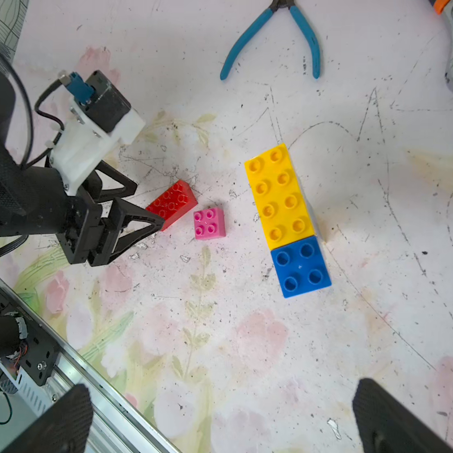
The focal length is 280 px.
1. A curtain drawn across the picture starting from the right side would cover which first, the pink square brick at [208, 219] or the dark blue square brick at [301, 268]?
the dark blue square brick
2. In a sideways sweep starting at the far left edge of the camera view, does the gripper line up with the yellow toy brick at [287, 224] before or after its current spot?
after
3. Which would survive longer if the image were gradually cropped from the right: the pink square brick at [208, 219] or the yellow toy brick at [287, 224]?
the pink square brick
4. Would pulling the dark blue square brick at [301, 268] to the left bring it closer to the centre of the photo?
yes
